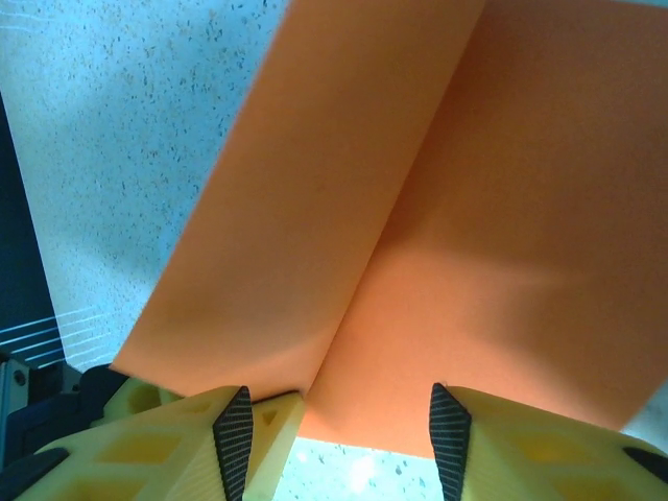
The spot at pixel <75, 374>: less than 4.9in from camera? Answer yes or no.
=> No.
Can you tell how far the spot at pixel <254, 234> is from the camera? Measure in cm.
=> It's roughly 9.7cm from the lens.
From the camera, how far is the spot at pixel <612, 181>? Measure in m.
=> I'd estimate 0.082m.
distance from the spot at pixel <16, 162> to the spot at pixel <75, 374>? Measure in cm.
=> 59.9cm
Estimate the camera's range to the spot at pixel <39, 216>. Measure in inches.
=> Maybe 20.9in.
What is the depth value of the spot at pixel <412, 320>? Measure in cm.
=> Its depth is about 12.6cm.
